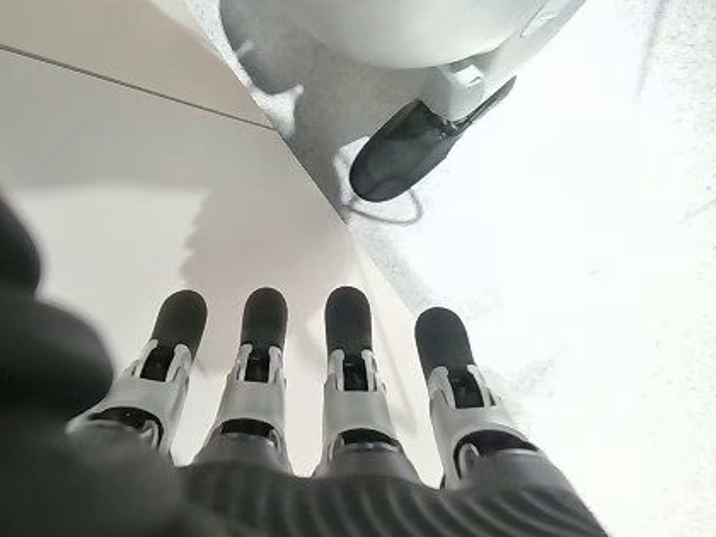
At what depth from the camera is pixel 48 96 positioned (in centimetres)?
19.3

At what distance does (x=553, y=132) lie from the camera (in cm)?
53.8

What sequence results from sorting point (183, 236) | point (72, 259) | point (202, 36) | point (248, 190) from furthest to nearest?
point (202, 36) → point (248, 190) → point (183, 236) → point (72, 259)

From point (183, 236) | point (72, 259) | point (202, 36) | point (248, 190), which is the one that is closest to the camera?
point (72, 259)

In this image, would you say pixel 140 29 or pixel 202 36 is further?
pixel 202 36

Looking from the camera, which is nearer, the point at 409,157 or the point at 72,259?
the point at 72,259

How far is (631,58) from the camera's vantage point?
521 mm

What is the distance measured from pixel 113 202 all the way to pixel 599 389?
529 millimetres

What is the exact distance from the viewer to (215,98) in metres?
0.379

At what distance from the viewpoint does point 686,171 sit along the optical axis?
0.528m

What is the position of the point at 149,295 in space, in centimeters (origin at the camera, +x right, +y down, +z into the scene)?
(-7.4, 0.9, 17.1)

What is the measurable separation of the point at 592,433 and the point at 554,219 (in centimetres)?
23.0

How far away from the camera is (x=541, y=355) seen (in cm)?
56.8

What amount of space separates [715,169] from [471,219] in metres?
0.207

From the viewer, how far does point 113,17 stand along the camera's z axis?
0.301m

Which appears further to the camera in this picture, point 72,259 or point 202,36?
point 202,36

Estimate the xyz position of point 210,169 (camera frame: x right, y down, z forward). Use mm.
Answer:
(-85, -57, 291)

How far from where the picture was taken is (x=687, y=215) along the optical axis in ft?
1.752

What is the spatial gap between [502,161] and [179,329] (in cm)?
48.2

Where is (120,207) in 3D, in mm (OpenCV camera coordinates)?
(-93, -25, 190)

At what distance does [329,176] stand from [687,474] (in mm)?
478

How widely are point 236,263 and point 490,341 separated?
39.1 cm

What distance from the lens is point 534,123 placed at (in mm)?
538
